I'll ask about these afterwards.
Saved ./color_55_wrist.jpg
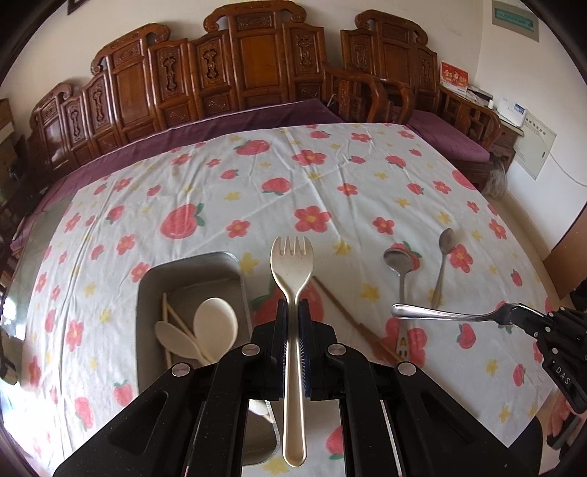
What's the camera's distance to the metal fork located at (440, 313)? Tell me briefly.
Close to 0.233 m.

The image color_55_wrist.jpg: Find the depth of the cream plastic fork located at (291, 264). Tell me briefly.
Around 0.143 m.

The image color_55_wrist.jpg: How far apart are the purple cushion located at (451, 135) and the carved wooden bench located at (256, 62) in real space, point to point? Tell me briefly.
approx 1.033 m

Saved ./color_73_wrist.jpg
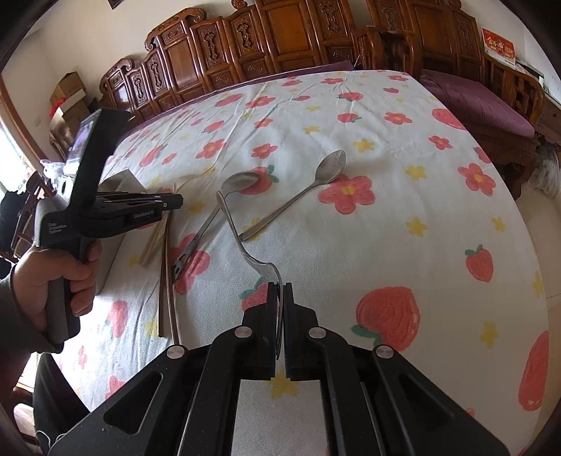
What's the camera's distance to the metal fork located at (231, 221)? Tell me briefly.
0.219 m, roughly.

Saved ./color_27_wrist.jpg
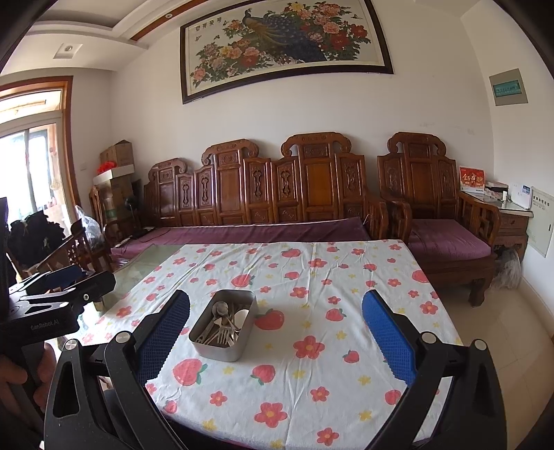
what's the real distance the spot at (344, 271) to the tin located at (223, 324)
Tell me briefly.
About 0.431 m, straight-line.

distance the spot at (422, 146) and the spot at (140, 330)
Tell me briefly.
Around 1.782 m.

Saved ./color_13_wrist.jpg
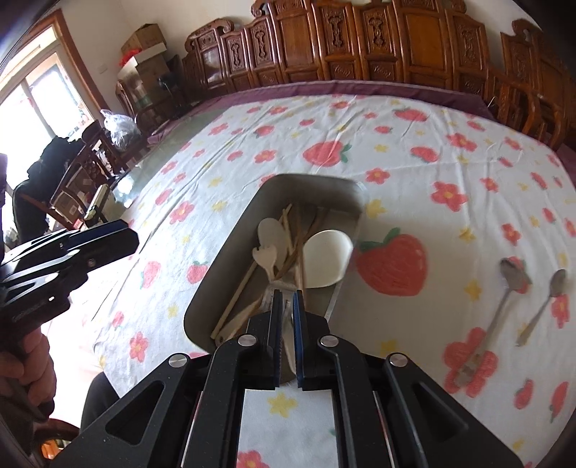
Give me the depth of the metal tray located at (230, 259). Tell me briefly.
Roughly 0.227 m.

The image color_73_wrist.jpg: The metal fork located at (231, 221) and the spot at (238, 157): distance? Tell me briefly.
approx 0.119 m

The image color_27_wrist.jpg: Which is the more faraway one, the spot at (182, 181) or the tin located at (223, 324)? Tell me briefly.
It's the spot at (182, 181).

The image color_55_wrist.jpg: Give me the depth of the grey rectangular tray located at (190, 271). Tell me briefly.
0.242 m.

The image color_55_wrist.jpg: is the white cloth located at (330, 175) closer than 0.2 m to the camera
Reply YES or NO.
NO.

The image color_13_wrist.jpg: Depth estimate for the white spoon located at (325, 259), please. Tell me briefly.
Looks like 0.214 m.

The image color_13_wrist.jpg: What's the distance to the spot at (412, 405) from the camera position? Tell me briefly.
Looks like 0.044 m.

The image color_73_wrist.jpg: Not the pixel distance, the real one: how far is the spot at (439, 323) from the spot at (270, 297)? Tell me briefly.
Close to 0.124 m.

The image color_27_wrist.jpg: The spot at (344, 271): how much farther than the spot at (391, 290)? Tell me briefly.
by 0.139 m

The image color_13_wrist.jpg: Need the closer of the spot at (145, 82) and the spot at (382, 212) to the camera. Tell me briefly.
It looks like the spot at (382, 212) is nearer.

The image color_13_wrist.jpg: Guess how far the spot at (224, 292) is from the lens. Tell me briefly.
About 0.224 m.

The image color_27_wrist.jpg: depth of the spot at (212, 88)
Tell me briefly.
1.463 m from the camera.

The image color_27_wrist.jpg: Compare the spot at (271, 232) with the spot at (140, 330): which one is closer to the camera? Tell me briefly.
Should be the spot at (140, 330).

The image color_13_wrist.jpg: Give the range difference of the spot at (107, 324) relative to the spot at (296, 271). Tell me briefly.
Something like 0.049 m.

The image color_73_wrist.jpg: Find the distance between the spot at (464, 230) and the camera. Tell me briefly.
0.144 m, roughly.

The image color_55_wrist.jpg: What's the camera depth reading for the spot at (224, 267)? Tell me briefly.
It's roughly 0.246 m from the lens.

